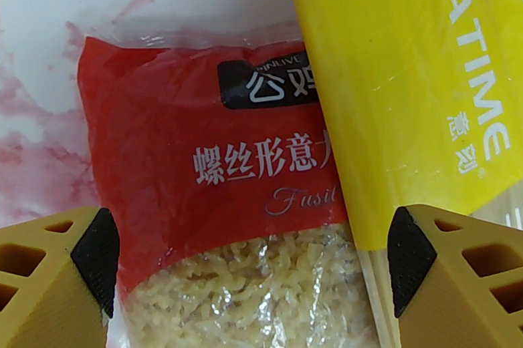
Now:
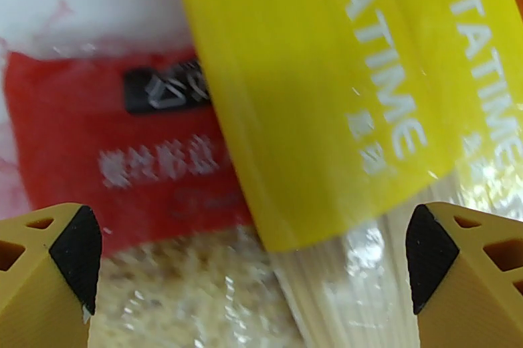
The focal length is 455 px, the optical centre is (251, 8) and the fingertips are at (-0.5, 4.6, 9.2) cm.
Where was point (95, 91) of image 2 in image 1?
[187, 83]
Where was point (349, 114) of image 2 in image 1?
[449, 115]
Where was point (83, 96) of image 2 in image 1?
[174, 87]
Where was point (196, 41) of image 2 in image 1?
[305, 33]
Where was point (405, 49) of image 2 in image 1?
[495, 56]
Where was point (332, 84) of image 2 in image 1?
[434, 85]
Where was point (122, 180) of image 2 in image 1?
[215, 176]
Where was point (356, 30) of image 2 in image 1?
[457, 35]
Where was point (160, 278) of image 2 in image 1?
[244, 278]
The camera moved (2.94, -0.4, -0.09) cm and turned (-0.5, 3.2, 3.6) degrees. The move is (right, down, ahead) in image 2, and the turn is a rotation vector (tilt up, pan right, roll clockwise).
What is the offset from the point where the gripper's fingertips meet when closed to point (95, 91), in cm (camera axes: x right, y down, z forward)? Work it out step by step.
Same point in image 1: (187, 83)
Lens distortion: too large to triangulate
Estimated depth ≈ 16.6 cm
Right of the camera ≈ -6.0 cm
Down from the camera ≈ 3.2 cm
Offset = (right, down, depth) − fingertips = (-6.0, 3.2, 16.6) − (-0.5, 4.6, 9.2) = (-5.5, -1.4, 7.4) cm
If I closed now, would that point be between the fingertips? no
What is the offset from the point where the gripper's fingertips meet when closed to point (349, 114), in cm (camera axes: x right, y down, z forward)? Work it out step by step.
Same point in image 1: (449, 115)
Lens distortion: too large to triangulate
Estimated depth ≈ 14.6 cm
Right of the camera ≈ 3.3 cm
Down from the camera ≈ 3.5 cm
Offset = (right, down, depth) − fingertips = (3.3, 3.5, 14.6) − (-0.5, 4.6, 9.2) = (3.8, -1.1, 5.4) cm
If I closed now, would that point be between the fingertips? no
